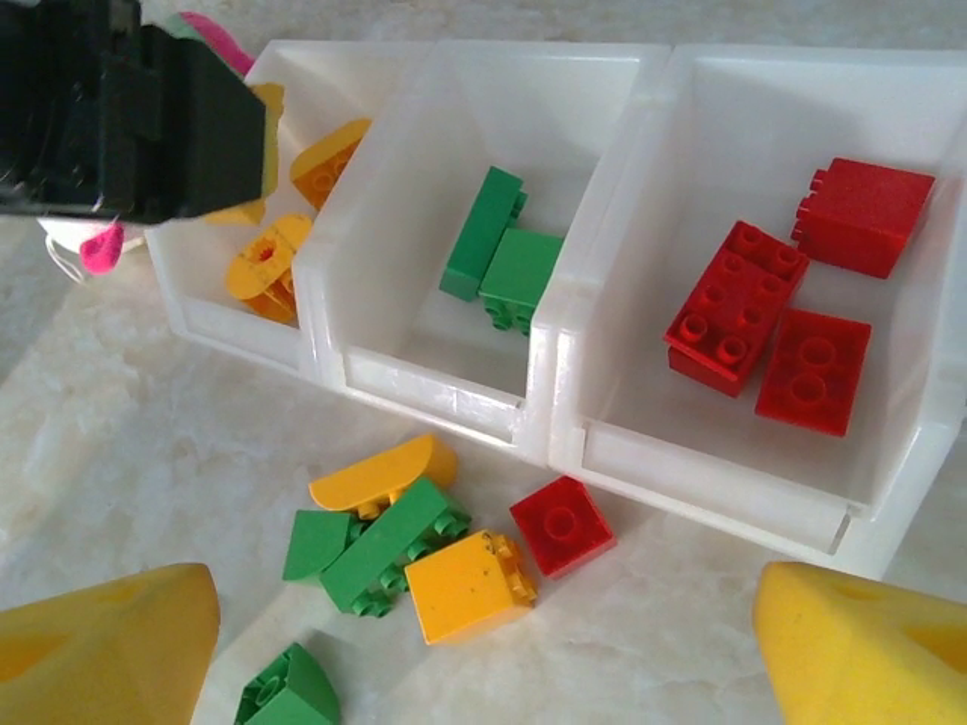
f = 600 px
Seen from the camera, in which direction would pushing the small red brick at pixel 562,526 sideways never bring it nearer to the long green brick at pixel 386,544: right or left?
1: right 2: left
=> 1
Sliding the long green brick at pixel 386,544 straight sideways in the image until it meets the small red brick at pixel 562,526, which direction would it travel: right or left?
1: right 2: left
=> 1
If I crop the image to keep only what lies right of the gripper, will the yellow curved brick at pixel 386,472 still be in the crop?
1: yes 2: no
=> 2
